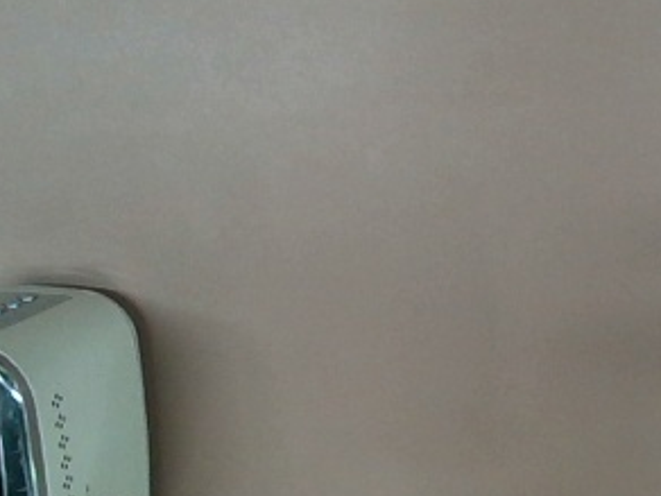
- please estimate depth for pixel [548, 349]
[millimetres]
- Its depth is about 663 millimetres.
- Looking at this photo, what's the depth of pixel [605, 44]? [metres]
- The depth is 0.623 metres.
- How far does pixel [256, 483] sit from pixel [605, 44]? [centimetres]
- That's roughly 43.7 centimetres.
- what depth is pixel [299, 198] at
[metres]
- Roughly 0.680 metres from the viewpoint.
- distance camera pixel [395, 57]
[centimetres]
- Its depth is about 65.1 centimetres.
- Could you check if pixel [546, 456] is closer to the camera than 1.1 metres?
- Yes
